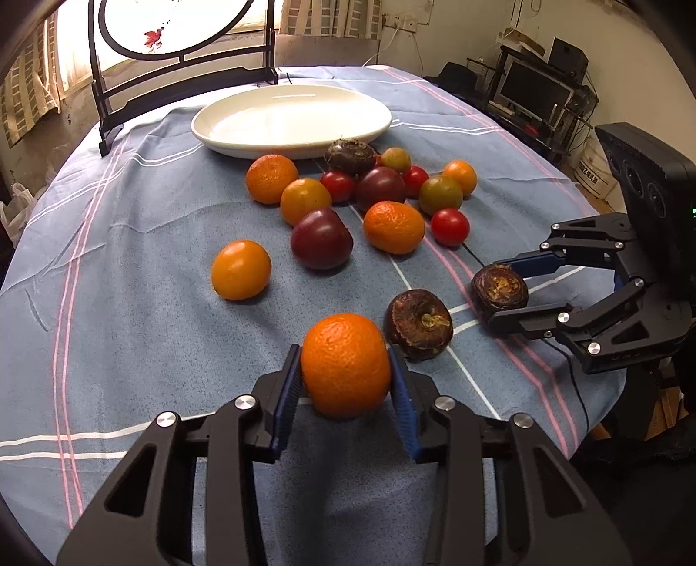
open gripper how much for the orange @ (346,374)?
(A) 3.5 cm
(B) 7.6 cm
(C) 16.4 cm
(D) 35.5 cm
A
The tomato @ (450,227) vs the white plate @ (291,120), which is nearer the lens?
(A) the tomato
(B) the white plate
A
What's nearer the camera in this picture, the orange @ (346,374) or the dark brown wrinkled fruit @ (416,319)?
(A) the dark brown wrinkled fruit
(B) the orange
B
